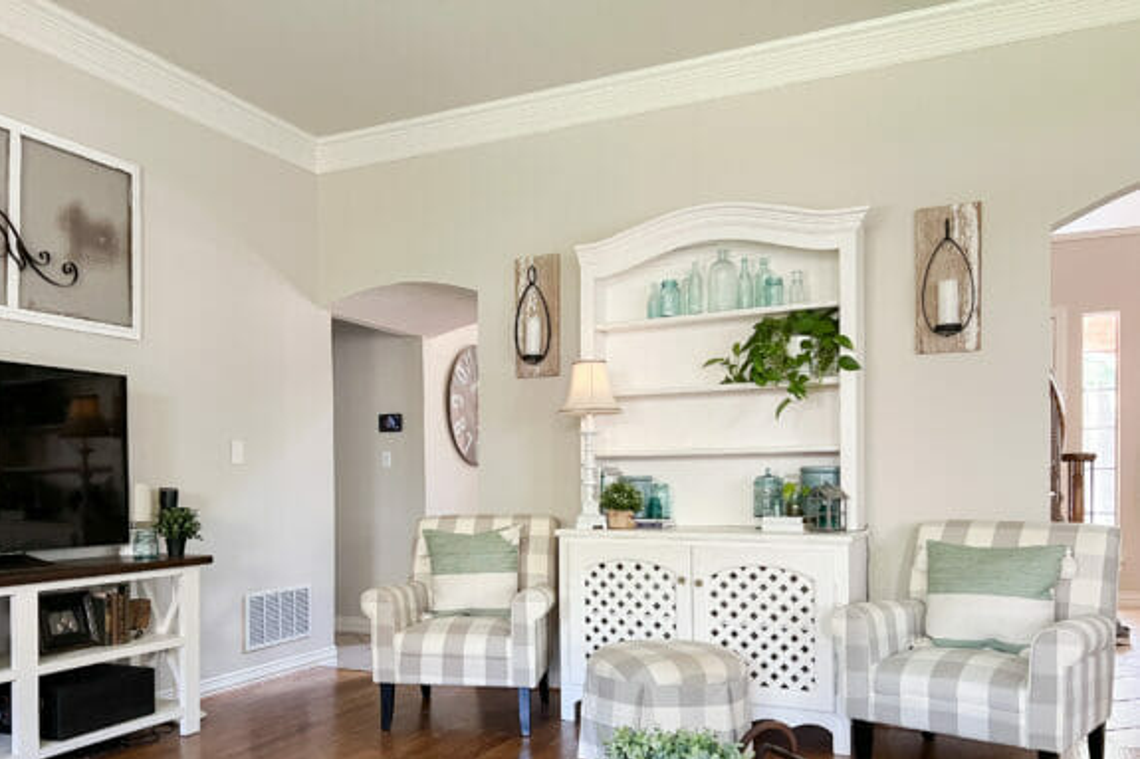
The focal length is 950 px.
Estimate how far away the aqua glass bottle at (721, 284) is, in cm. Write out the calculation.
Opposite edges: (723, 249), (723, 311)
Physical size ≈ 26.9 cm
Size in pixels = 311 − 249 = 62 px
Depth = focal length × physical size ÷ size in pixels = 950 × 26.9 ÷ 62 = 412.2 cm
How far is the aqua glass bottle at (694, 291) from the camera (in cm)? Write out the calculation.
Opposite edges: (694, 261), (695, 315)
Physical size ≈ 23.7 cm
Size in pixels = √((695 − 694)² + (315 − 261)²) = 54 px
Depth = focal length × physical size ÷ size in pixels = 950 × 23.7 ÷ 54 = 416.9 cm
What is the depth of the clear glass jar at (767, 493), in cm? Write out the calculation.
Opposite edges: (767, 468), (767, 517)
Physical size ≈ 20.2 cm
Size in pixels = 517 − 468 = 49 px
Depth = focal length × physical size ÷ size in pixels = 950 × 20.2 ÷ 49 = 391.6 cm
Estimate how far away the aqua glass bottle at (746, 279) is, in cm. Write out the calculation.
Opposite edges: (748, 256), (745, 310)
Physical size ≈ 23.1 cm
Size in pixels = √((748 − 745)² + (310 − 256)²) = 54 px
Depth = focal length × physical size ÷ size in pixels = 950 × 23.1 ÷ 54 = 406.4 cm
